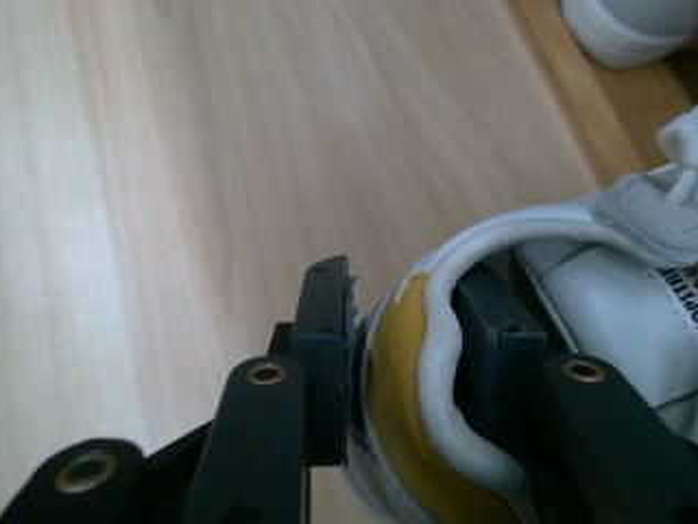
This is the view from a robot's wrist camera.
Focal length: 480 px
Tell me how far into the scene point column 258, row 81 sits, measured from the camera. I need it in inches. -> 8.8
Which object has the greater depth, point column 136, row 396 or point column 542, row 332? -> point column 136, row 396
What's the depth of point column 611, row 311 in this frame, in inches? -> 3.7
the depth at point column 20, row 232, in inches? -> 7.4
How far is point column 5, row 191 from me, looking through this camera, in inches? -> 7.6
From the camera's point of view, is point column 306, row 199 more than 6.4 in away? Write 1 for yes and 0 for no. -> 1
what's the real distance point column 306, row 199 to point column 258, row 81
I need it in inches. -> 2.5
